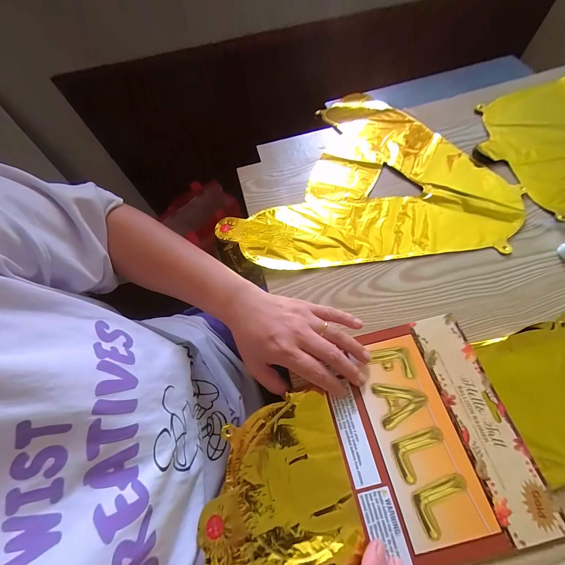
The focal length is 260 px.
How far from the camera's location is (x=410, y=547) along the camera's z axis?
8.25 inches

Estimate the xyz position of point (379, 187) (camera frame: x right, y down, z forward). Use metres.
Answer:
(0.148, -0.145, 0.389)

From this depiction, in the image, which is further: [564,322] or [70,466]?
[564,322]

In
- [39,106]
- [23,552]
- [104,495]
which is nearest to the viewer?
[23,552]

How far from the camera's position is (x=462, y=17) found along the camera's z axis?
2.230ft

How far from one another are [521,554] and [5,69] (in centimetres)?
131.3

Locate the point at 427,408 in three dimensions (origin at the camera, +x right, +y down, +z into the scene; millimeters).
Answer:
(141, 123, 249)

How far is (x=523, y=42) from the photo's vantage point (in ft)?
2.499

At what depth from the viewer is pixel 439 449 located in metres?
0.234

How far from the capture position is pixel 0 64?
0.673 m

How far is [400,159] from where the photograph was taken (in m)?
0.422

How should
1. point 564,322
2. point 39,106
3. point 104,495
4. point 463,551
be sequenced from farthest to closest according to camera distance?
point 39,106
point 564,322
point 463,551
point 104,495

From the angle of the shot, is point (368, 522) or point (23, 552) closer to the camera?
point (23, 552)

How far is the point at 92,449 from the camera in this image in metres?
0.166

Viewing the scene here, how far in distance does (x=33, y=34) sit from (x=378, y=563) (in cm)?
108.9

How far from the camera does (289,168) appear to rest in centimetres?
41.4

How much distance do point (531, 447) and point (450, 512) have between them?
0.324 feet

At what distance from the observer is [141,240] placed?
0.276 meters

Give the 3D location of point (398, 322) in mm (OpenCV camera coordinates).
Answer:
(132, 46, 292)

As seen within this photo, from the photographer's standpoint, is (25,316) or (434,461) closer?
(25,316)

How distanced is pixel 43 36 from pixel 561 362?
1.091 meters

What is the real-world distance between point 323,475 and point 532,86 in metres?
0.696

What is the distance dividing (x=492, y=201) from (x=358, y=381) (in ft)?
1.053
